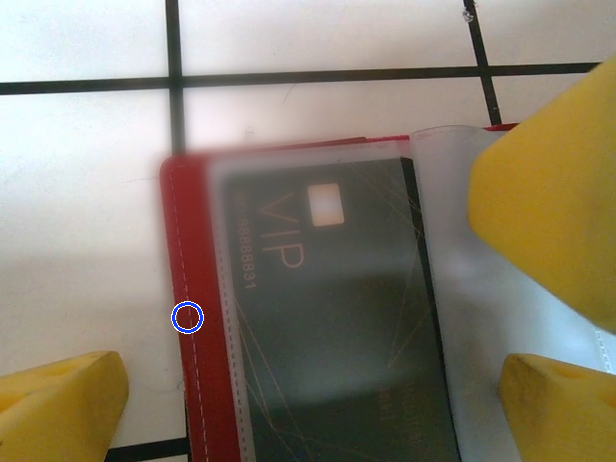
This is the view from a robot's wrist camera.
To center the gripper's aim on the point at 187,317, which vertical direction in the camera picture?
up
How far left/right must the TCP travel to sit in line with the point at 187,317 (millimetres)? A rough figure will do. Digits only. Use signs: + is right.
-31
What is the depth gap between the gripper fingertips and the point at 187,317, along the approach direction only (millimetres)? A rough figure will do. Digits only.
6
